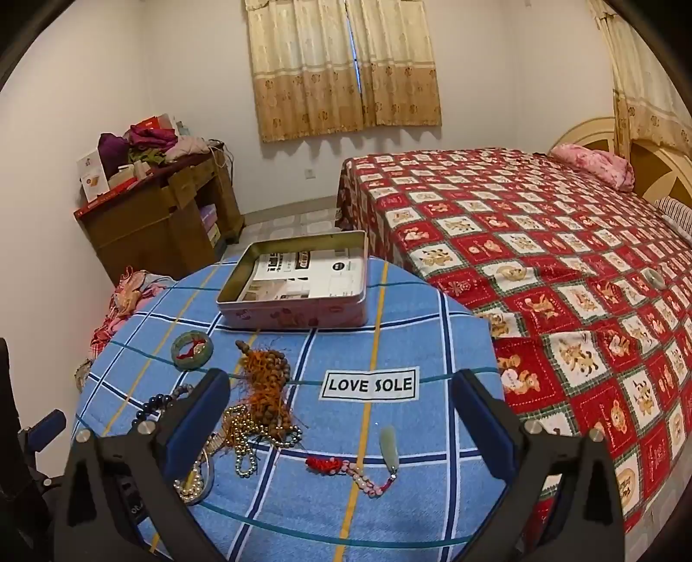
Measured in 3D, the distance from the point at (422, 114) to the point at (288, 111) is 1.092 meters.
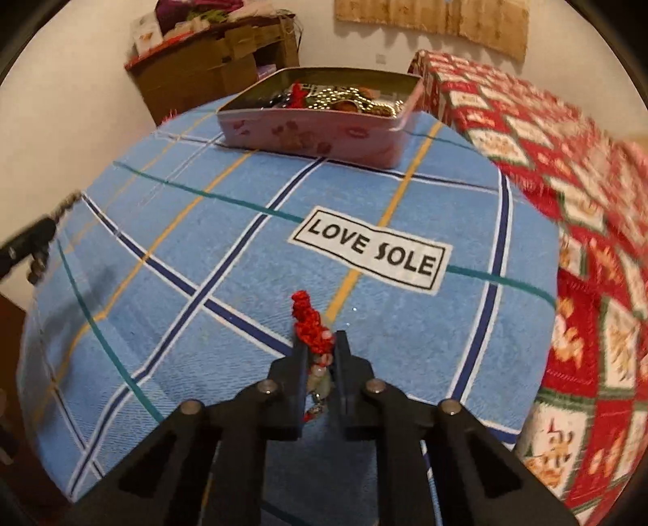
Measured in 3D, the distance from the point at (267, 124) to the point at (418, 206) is 0.156 meters.
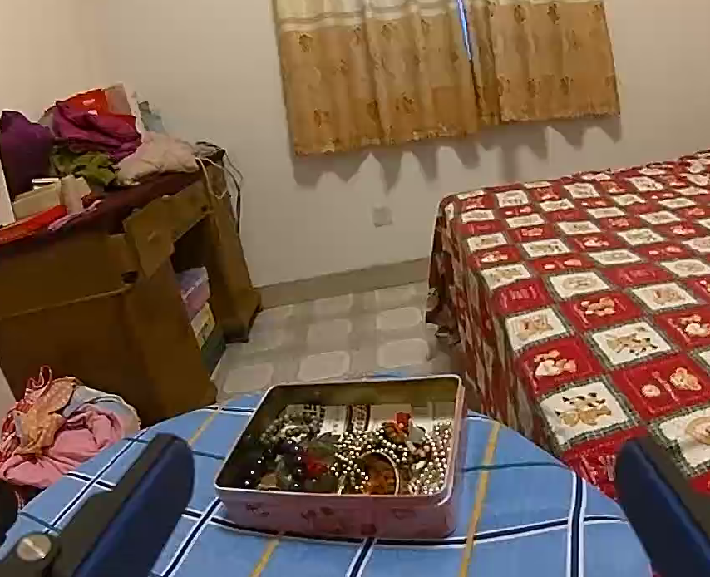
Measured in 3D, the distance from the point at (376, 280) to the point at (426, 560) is 2.137 meters.
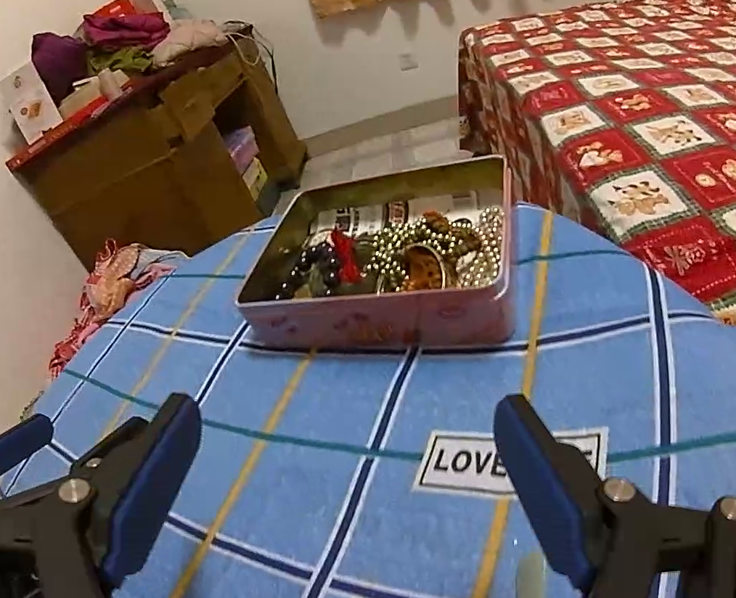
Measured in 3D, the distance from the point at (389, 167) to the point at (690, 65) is 1.491 meters.
